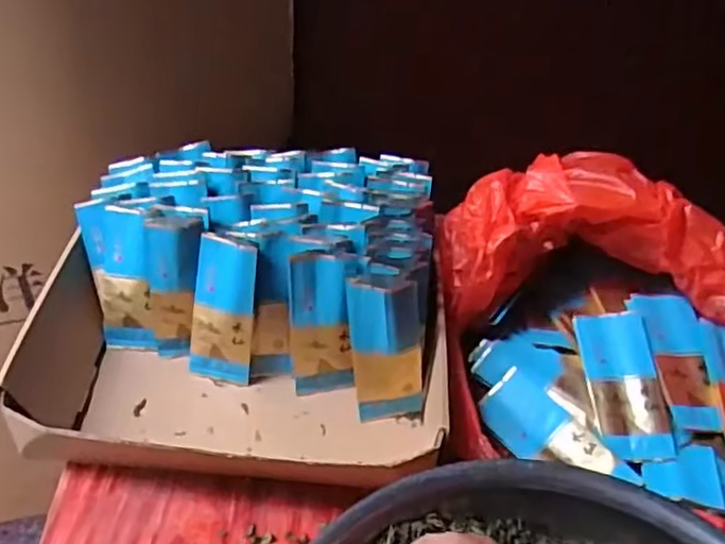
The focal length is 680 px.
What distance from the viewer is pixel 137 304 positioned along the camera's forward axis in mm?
596

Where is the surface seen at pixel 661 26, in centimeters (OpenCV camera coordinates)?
(46.1, -37.9, 107.9)

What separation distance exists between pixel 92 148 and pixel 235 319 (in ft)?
1.13

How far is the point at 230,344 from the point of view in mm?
573

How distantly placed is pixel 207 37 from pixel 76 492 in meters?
0.52

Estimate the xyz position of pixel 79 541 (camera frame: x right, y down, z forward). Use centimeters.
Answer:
(-20.2, 19.1, 47.4)

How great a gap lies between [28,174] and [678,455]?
694mm

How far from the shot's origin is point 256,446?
546 mm

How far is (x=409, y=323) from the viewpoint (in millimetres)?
527

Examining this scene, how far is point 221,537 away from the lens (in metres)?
0.49

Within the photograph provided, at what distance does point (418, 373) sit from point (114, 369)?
26.6 cm

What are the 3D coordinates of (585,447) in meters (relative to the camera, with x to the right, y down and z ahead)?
(0.174, 0.138, 0.544)

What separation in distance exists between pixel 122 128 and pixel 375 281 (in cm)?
41.9

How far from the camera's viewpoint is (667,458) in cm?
54.8

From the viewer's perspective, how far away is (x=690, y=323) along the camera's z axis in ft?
1.98

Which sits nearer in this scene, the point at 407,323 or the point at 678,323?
the point at 407,323

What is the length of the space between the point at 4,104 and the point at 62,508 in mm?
422

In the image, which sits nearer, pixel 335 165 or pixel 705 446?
pixel 705 446

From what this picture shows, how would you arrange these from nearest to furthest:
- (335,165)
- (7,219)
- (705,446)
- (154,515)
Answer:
(154,515), (705,446), (335,165), (7,219)

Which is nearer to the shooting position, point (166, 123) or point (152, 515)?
point (152, 515)

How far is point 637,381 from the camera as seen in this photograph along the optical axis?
57.1 cm

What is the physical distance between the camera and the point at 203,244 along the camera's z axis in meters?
0.56

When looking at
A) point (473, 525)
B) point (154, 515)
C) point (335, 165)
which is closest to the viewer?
point (473, 525)
